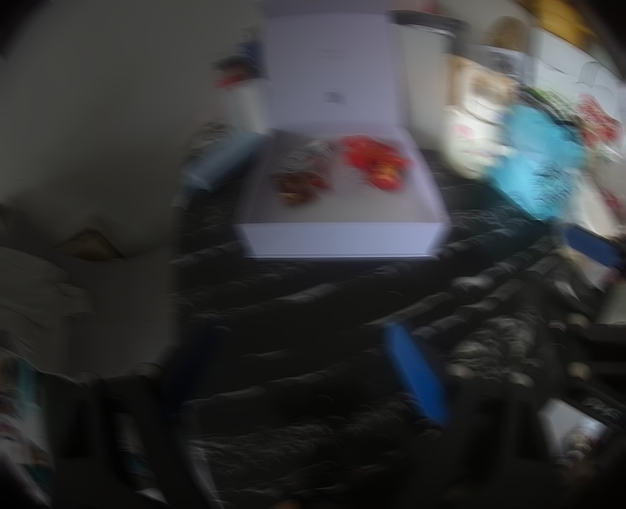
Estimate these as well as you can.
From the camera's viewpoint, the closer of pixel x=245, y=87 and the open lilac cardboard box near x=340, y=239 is the open lilac cardboard box near x=340, y=239.
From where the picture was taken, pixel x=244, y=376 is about 8.4 in away.
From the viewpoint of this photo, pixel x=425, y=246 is 9.8 in away.
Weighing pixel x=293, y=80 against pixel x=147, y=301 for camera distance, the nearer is pixel x=293, y=80.
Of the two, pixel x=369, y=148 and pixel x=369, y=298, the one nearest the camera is pixel x=369, y=298.
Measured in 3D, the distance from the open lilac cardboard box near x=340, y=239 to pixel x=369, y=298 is 2.8 in.
